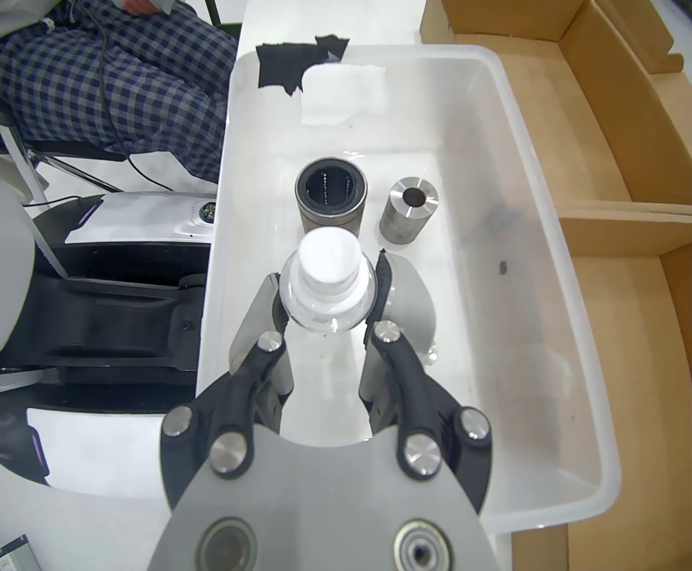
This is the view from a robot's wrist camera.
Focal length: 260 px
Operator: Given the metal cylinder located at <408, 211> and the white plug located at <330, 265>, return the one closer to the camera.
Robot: the white plug
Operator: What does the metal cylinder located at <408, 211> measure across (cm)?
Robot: 4 centimeters
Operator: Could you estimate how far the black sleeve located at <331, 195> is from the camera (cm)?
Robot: 21 centimeters
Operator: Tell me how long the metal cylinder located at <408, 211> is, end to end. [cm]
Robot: 6 centimeters
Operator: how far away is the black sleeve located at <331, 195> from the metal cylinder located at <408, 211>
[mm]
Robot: 64 millimeters
